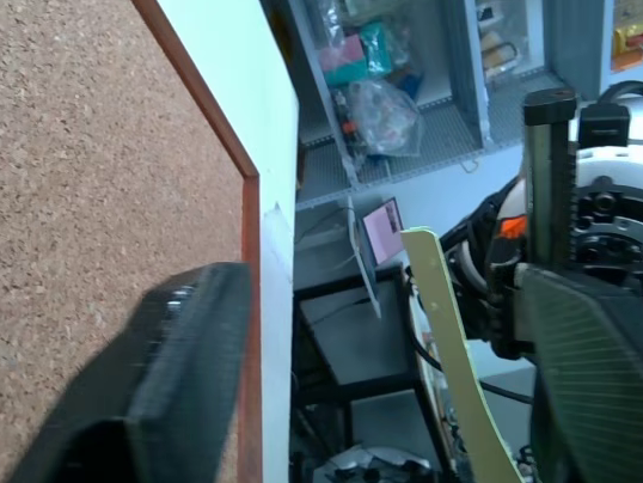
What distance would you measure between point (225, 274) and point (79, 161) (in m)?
0.116

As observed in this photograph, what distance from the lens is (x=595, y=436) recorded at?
7.2cm

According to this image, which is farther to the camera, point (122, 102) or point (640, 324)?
point (122, 102)

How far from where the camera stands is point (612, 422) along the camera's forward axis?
0.222 feet

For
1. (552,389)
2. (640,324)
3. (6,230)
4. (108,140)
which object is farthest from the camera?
(108,140)

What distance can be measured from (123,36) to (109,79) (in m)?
0.033

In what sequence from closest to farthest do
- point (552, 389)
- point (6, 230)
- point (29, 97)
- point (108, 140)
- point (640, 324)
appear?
point (640, 324) → point (552, 389) → point (6, 230) → point (29, 97) → point (108, 140)

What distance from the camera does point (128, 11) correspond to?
236 millimetres

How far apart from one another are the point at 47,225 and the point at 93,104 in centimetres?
6.3

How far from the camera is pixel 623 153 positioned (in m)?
0.159

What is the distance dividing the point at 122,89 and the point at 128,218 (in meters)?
0.063

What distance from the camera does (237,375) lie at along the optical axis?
0.090 m

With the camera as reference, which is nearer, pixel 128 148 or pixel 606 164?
pixel 606 164

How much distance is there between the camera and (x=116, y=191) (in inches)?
7.72

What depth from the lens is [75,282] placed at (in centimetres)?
16.2

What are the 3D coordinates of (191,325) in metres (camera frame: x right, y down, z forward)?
(-0.019, 0.013, 0.070)

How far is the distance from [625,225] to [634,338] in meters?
0.103

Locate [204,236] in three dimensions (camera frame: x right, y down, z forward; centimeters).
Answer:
(-6.7, -0.3, 27.5)

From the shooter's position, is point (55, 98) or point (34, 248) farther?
point (55, 98)

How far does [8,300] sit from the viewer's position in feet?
0.443

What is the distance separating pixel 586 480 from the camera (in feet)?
0.251

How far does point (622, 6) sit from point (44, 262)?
1364 mm

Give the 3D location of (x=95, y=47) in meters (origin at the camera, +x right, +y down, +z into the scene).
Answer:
(-0.096, -0.083, 0.202)
